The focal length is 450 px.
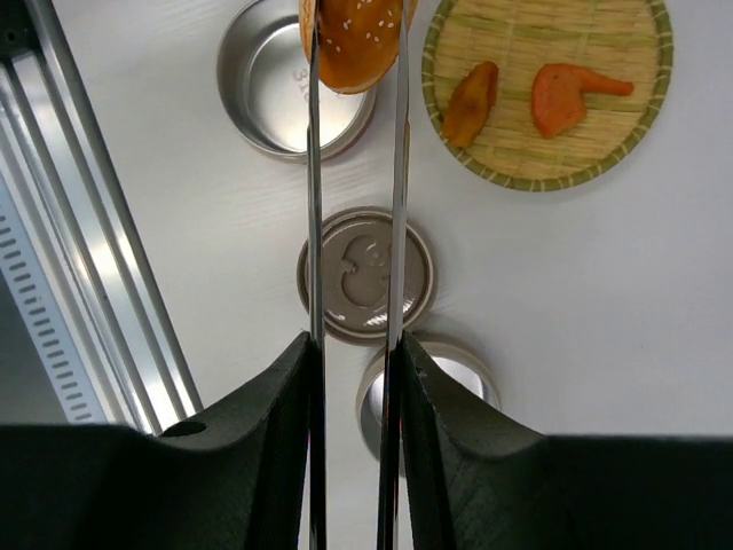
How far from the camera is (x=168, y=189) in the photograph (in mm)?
387

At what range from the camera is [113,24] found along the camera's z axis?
14.40 inches

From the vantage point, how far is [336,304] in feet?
1.266

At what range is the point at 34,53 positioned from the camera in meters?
0.373

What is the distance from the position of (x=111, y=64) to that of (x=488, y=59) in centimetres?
30.8

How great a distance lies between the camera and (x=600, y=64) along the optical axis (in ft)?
1.088

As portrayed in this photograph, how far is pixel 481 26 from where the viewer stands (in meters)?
0.332

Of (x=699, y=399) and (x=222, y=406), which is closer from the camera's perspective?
(x=222, y=406)

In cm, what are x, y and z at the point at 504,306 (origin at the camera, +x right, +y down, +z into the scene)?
(11.7, 2.3, 38.0)

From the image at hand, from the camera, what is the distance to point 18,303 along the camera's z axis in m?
0.415

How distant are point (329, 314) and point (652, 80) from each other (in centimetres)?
30.4

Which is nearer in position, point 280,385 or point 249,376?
point 280,385

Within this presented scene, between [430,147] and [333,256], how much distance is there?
119 millimetres

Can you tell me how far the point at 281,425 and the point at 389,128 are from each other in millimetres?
323

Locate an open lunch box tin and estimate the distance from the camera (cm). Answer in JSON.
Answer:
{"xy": [269, 97], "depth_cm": 36.5}

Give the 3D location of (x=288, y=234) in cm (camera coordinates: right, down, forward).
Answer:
(-6.7, -3.8, 38.5)

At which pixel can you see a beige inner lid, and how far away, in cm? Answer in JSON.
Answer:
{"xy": [367, 275], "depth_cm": 38.2}

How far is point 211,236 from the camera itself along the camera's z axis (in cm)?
39.1

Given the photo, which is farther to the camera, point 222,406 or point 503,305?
point 503,305

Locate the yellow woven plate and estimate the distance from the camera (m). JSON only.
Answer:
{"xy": [641, 126], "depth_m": 0.326}
